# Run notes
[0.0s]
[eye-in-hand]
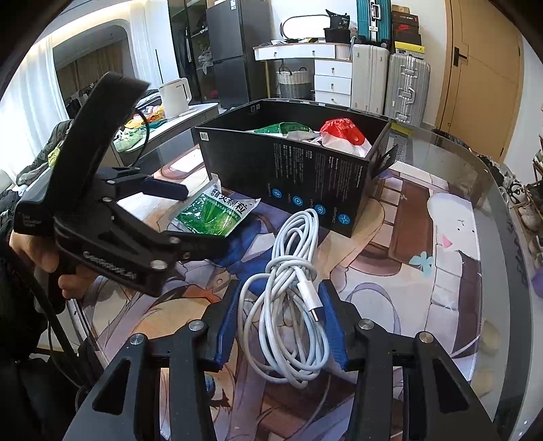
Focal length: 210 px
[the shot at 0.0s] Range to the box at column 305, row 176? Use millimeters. Estimated at 154 millimetres.
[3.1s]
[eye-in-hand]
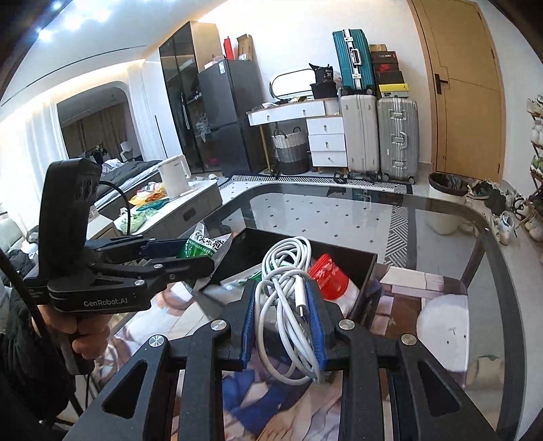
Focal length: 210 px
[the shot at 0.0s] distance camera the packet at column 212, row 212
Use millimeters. About 181 millimetres from the camera.
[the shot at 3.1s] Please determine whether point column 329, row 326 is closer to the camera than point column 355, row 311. Yes.
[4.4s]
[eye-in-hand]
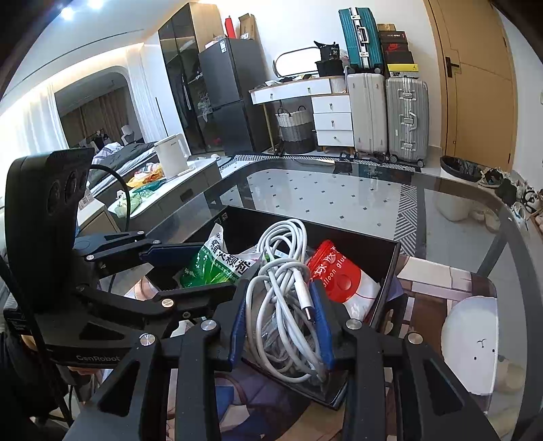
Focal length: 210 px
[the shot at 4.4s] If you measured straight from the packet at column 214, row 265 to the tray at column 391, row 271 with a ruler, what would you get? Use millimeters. Close to 125 millimetres.
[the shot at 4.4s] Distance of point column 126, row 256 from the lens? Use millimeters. Approximately 132 millimetres.
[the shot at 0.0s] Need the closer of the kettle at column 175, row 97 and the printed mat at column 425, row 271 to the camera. The printed mat, by the look of it.
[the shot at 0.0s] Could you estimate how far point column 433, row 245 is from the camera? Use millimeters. It's roughly 160 millimetres from the lens.
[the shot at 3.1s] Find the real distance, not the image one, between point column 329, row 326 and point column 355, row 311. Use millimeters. It's about 82 millimetres.
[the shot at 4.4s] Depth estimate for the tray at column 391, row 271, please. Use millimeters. The depth is 117 millimetres.
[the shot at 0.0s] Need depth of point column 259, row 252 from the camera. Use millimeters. About 166 millimetres from the camera.
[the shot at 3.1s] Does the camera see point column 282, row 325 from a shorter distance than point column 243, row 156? Yes.
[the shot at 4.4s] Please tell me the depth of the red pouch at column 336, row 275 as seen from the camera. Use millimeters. It's about 136 millimetres away.
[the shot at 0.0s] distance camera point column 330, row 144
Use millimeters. About 174 millimetres from the camera.
